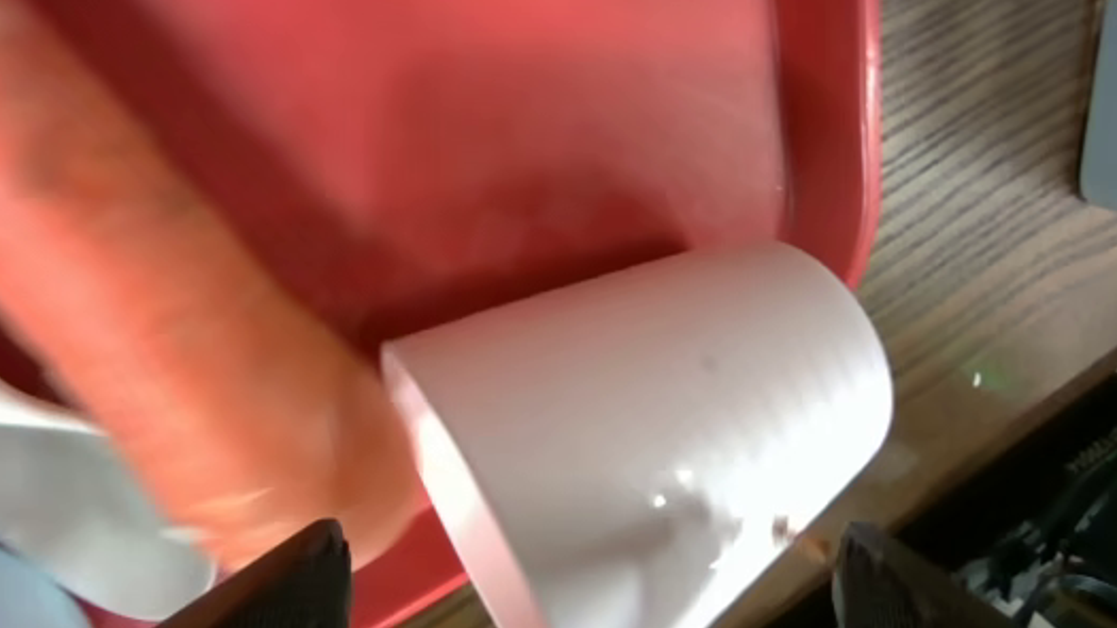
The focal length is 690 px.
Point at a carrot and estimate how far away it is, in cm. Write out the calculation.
Pixel: (237, 401)
Opposite edges: (30, 349), (196, 196)
Span in pixels = √((196 - 30)² + (349 - 196)²) = 226 px
Real span ≈ 3.0 cm
Distance from the camera = focal length · real span / span in pixels = 690 · 3.0 / 226 = 9.2 cm
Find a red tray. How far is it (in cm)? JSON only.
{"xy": [477, 109], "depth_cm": 12.7}
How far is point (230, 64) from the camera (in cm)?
10.7
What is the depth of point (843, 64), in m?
0.146
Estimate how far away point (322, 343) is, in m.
0.116
